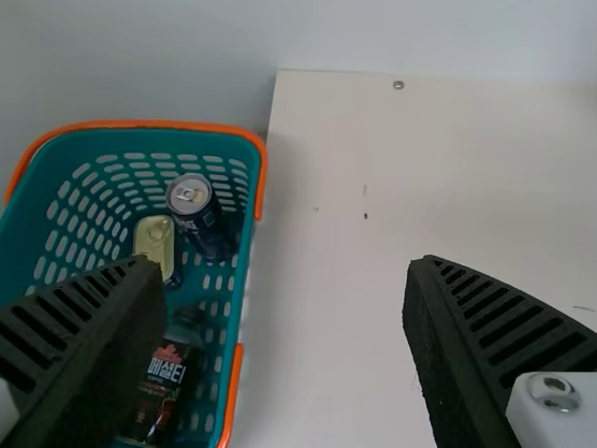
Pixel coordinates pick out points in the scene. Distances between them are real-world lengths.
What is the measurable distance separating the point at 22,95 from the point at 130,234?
0.242m

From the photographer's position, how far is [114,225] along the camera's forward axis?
23.64 inches

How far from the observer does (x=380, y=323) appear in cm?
43.1

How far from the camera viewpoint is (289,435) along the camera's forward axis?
39.1 cm

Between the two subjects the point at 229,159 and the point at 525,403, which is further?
the point at 229,159

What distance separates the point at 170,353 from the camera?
49.6cm

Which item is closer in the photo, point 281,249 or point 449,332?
point 449,332

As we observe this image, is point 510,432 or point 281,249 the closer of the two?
point 510,432

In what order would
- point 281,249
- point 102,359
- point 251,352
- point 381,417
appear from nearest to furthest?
point 102,359, point 381,417, point 251,352, point 281,249

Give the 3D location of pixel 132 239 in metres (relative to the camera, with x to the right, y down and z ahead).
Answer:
(-0.249, 0.023, 0.638)

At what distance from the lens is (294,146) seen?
53.5cm

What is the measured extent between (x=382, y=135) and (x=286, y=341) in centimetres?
28.3

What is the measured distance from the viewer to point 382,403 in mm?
398

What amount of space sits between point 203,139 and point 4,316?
1.439ft

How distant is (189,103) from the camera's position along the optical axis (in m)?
0.664

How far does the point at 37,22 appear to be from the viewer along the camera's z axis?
0.547 metres

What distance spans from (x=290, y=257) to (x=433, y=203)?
18.0 cm

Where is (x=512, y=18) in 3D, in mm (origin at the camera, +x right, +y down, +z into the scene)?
(254, -243, 486)

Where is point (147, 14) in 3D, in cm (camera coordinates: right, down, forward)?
(-18.8, -26.1, 52.9)

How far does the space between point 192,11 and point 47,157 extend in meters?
0.244

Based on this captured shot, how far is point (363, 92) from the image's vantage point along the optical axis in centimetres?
56.7

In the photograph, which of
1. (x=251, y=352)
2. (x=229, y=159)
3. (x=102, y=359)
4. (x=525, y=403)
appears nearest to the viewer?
(x=525, y=403)

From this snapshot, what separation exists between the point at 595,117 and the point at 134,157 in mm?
601
